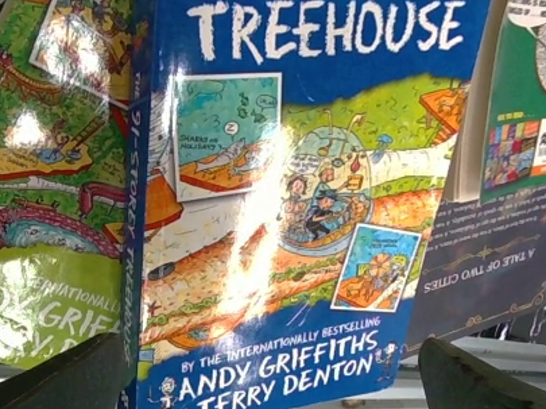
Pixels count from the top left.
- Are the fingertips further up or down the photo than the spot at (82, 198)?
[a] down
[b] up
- [a] down
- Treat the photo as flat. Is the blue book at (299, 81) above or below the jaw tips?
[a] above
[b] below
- [a] above
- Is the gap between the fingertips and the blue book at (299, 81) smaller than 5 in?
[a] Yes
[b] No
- [a] Yes
